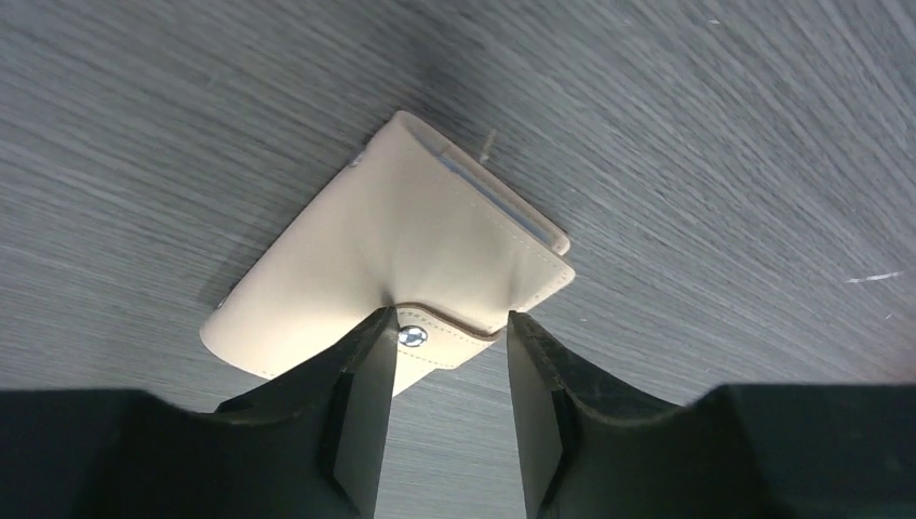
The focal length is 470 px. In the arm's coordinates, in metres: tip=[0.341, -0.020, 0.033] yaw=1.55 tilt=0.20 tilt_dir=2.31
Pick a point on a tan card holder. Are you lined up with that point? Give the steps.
Tan card holder: pixel (379, 249)
Spot straight below the gripper: (445, 302)
Offset right in the picture ~ -0.019 m
Offset up in the picture ~ 0.025 m
Picture right, in the arm's axes = (cos(yaw), sin(yaw)) = (cos(1.55), sin(1.55)) = (0.021, 1.000)
Picture up, in the arm's axes = (-sin(yaw), cos(yaw)) = (-1.000, 0.021)
Move = offset right * picture right + offset up * picture up = -0.019 * (0.021, 1.000) + 0.025 * (-1.000, 0.021) = (-0.025, -0.018) m
Target = tip + move = (0.341, -0.020) + (-0.025, -0.018) = (0.316, -0.038) m
Distance to move = sqrt((-0.025)**2 + (-0.018)**2) = 0.031 m
Lined up (within 0.02 m)? 0.031 >= 0.02, so no
